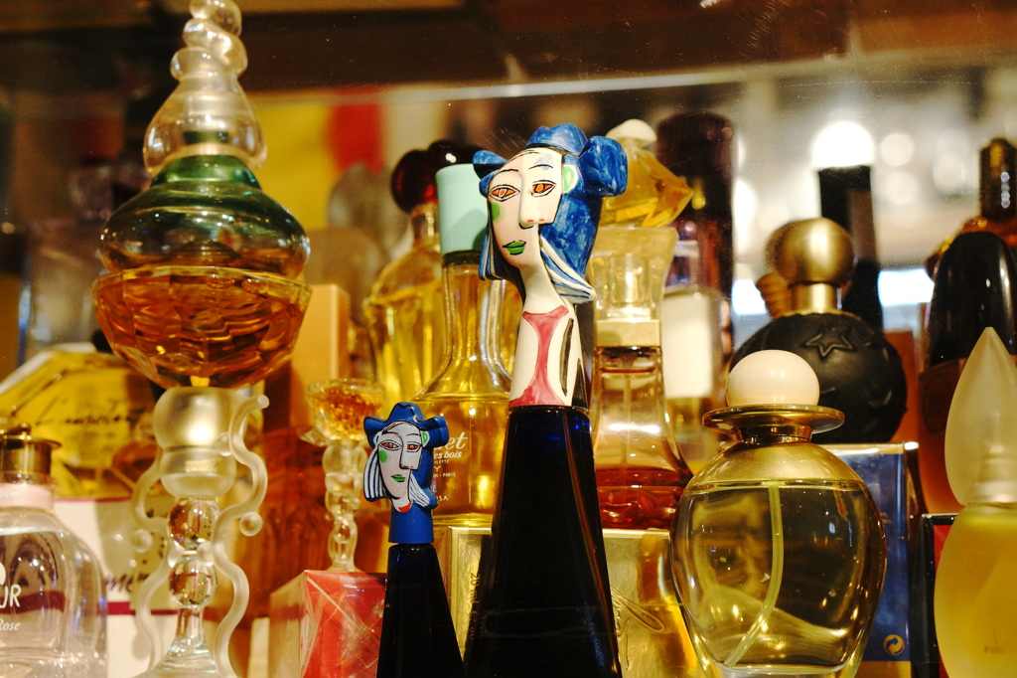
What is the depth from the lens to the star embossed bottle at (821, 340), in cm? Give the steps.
Edges: (788, 222), (880, 442)
Real span parallel to the image plane ≈ 7.6 cm
Span in pixels = √((880 − 788)² + (442 − 222)²) = 238 px
Focal length ≈ 2110 px
Depth = focal length × real span ÷ span in pixels = 2110 × 7.6 ÷ 238 = 67.4 cm
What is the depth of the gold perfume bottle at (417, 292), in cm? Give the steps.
Edges: (431, 143), (390, 408)
Real span parallel to the image plane ≈ 8.7 cm
Span in pixels = √((431 − 390)² + (408 − 143)²) = 268 px
Depth = focal length × real span ÷ span in pixels = 2110 × 8.7 ÷ 268 = 68.5 cm
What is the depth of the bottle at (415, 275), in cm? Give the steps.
Edges: (432, 143), (390, 409)
Real span parallel to the image plane ≈ 8.7 cm
Span in pixels = √((432 − 390)² + (409 − 143)²) = 269 px
Depth = focal length × real span ÷ span in pixels = 2110 × 8.7 ÷ 269 = 68.2 cm
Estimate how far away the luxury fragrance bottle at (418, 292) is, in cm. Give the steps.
Edges: (431, 144), (390, 408)
Real span parallel to the image plane ≈ 8.7 cm
Span in pixels = √((431 − 390)² + (408 − 144)²) = 267 px
Depth = focal length × real span ÷ span in pixels = 2110 × 8.7 ÷ 267 = 68.8 cm
